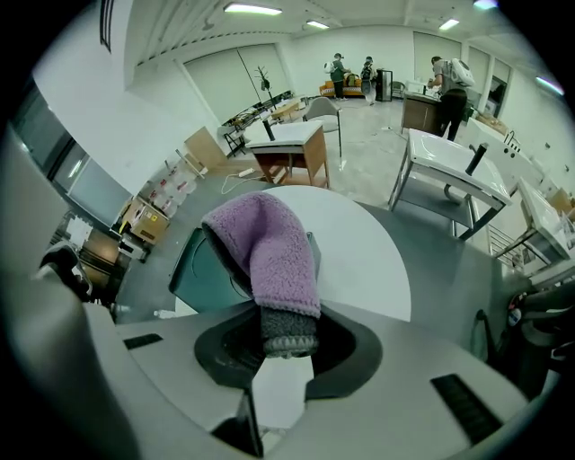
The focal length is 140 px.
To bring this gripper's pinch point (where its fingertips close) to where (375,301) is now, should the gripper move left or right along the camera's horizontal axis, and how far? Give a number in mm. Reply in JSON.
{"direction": "right", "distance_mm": 127}

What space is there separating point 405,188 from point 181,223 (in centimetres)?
262.4

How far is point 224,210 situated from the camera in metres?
0.10

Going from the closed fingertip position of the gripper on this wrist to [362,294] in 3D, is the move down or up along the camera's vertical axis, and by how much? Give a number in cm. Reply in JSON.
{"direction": "down", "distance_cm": 3.7}

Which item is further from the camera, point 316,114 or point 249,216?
point 316,114

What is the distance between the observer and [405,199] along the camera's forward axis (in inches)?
29.76

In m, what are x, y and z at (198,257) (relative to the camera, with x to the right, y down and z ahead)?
(-0.168, 0.048, 0.217)

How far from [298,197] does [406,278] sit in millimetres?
259

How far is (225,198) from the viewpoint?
1.59 metres

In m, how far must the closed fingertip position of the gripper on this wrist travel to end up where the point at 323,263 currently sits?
0.12

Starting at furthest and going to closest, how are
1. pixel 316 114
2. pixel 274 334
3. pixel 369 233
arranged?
pixel 316 114, pixel 369 233, pixel 274 334

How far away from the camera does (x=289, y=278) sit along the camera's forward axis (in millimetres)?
73

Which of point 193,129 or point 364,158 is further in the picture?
point 193,129

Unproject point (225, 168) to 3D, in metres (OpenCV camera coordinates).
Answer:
(-1.253, -1.220, 2.349)

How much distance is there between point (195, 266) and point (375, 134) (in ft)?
9.74

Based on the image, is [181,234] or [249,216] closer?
[249,216]

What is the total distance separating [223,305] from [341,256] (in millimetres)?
191

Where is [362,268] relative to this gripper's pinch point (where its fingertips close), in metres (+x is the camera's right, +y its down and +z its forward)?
(0.117, 0.004, 0.083)

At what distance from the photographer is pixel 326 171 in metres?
1.34

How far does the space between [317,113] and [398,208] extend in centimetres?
169.4

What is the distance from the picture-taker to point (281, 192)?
0.33 meters

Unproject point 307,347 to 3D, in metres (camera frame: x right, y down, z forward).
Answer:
(0.010, 0.065, 0.062)

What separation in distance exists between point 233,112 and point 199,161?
64.48 inches

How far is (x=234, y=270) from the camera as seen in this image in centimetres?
10.9

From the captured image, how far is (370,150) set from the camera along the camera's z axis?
169.7 centimetres

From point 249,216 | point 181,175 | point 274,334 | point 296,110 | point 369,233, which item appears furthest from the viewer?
point 296,110

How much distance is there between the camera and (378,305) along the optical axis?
0.511 feet
